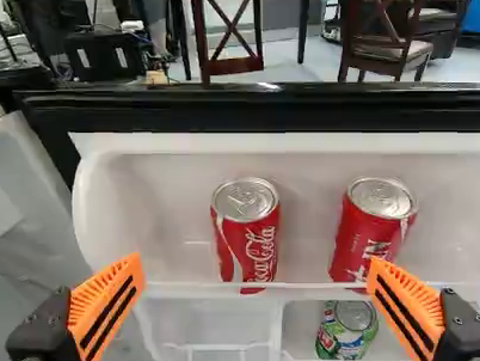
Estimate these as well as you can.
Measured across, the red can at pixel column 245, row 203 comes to 5.0 centimetres.
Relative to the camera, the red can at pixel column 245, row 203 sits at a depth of 22.7 centimetres.
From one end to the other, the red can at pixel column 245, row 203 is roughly 9.4 centimetres.
